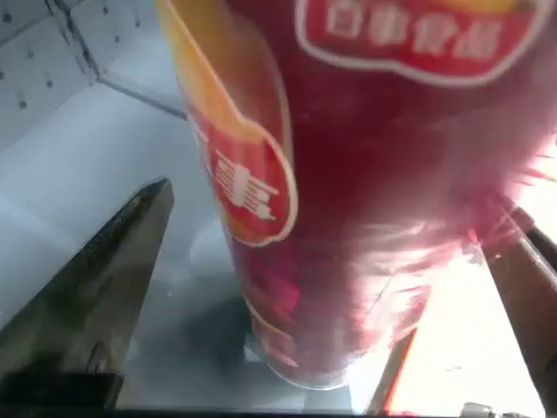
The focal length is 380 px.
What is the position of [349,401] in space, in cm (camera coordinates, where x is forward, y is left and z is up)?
(18.6, -3.6, -9.6)

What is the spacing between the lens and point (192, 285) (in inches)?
8.82

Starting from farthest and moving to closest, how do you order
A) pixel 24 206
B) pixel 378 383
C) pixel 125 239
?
pixel 24 206
pixel 378 383
pixel 125 239

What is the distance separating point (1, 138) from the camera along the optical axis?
280mm

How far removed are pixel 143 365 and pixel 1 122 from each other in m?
0.210

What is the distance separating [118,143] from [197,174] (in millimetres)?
69

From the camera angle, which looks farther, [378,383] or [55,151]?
[55,151]

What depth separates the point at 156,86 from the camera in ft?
1.055

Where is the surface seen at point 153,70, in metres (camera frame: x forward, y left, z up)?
(0.334, 0.109, 0.121)

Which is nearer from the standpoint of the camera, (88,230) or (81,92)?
(88,230)

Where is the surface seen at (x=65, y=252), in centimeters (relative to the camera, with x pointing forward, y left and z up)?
(23.7, 13.2, -2.7)

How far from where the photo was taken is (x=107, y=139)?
28.7 centimetres

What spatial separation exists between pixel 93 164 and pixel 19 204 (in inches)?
2.09

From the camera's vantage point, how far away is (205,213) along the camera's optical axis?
0.251 metres

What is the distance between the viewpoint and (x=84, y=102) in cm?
31.1

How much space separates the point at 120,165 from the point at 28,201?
6.3 cm

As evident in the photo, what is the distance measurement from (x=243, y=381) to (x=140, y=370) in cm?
5.3

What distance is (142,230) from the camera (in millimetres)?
107

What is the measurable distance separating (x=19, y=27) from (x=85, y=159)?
10.6cm

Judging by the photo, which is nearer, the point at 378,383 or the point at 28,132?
the point at 378,383

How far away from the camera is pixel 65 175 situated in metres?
0.268

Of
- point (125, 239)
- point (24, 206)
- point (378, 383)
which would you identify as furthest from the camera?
point (24, 206)

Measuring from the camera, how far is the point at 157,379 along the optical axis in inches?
7.61
